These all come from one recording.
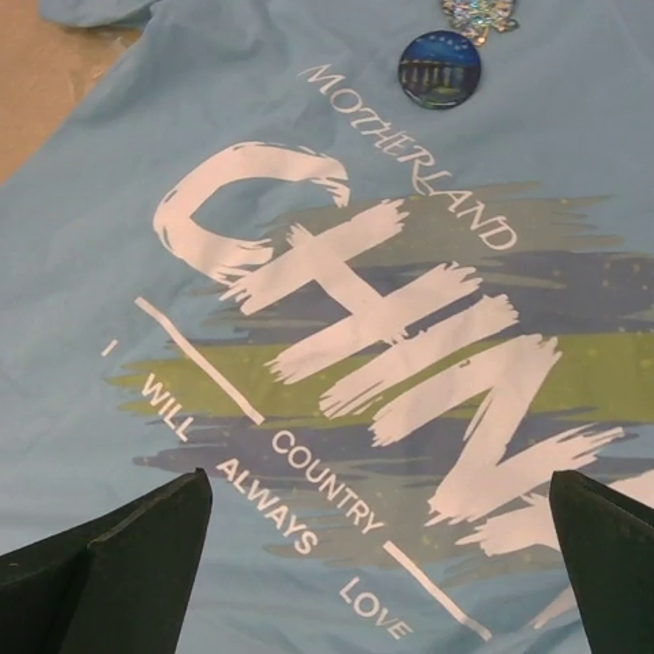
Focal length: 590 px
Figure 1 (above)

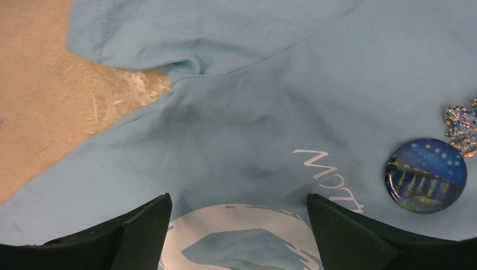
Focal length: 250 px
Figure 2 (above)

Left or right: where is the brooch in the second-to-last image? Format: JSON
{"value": "right"}
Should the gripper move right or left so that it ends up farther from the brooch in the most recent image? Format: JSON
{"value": "left"}
